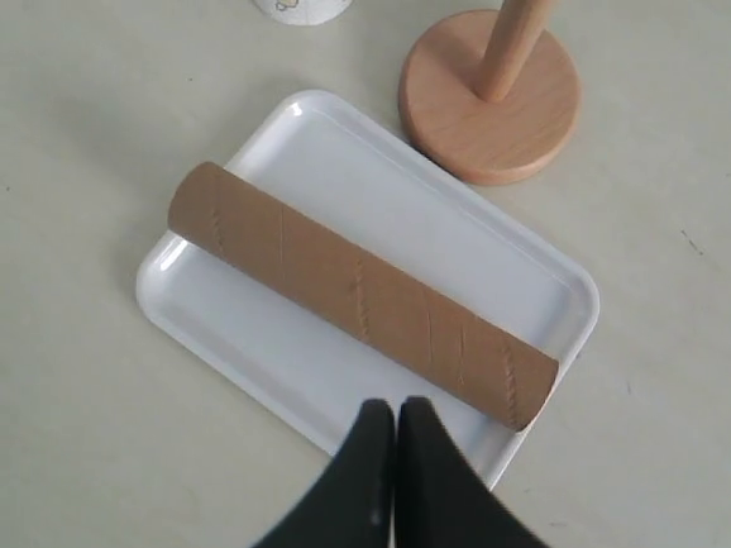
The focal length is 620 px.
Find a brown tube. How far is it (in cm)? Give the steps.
Pixel: (225, 215)
Opposite edges: (179, 189), (544, 401)
Apparent size = √((544 − 179)² + (401 − 189)²) = 422 px
Physical size ≈ 24.6 cm
Depth = focal length × physical size / apparent size = 620 × 24.6 / 422 = 36.1 cm
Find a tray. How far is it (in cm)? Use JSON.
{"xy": [319, 155], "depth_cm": 43.9}
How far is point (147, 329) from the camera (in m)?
0.403
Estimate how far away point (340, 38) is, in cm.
46.5
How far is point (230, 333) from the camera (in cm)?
40.6
